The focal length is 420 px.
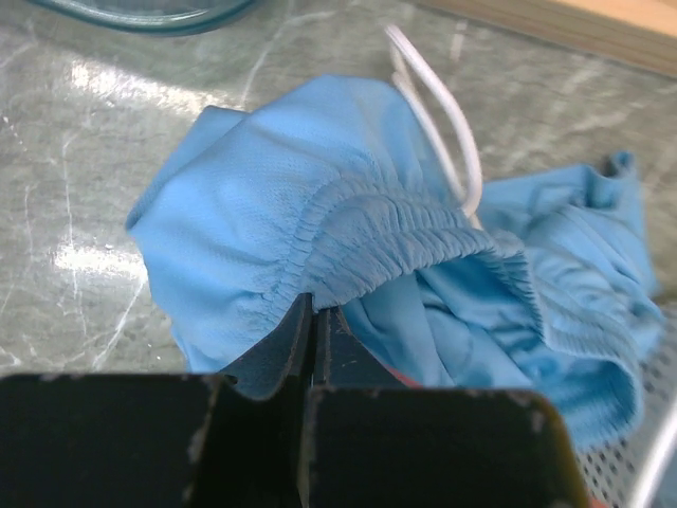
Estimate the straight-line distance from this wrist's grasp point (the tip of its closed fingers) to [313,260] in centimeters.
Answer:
1.7

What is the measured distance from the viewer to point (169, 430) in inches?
1.22

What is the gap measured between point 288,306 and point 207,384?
12.0 centimetres

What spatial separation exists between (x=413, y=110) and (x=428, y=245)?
0.415 ft

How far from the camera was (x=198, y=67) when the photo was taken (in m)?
0.243

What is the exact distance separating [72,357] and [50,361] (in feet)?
0.045

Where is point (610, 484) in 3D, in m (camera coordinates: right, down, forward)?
(0.203, 0.168, 0.303)

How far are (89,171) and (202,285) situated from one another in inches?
5.09

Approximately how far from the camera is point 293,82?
25.6cm

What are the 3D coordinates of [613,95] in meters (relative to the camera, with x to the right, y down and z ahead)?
(0.201, -0.117, 0.299)

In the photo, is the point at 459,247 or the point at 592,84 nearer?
the point at 459,247

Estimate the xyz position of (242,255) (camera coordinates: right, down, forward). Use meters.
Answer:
(-0.039, 0.000, 0.171)

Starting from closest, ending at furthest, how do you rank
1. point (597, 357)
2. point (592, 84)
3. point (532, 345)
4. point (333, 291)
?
point (333, 291), point (597, 357), point (532, 345), point (592, 84)

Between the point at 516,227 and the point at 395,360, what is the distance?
0.137m

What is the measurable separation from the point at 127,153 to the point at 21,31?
8.0 cm

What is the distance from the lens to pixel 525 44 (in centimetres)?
27.7

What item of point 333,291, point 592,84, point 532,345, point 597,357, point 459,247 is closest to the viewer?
point 333,291

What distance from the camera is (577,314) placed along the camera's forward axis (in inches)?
9.77

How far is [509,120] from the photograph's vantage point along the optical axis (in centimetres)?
28.8

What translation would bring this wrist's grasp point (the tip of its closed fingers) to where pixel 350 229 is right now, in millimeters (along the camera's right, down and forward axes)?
(11, -28, 8)

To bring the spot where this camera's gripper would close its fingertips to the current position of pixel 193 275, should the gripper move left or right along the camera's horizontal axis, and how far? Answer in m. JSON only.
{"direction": "left", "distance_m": 0.056}

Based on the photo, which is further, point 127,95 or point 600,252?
point 600,252

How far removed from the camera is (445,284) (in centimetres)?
25.1

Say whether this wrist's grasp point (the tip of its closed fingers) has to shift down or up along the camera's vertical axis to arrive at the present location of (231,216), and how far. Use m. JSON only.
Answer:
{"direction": "up", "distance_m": 0.034}

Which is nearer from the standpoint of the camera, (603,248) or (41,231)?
(41,231)

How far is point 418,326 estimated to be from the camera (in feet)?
0.763

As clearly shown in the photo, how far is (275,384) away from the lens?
73 mm
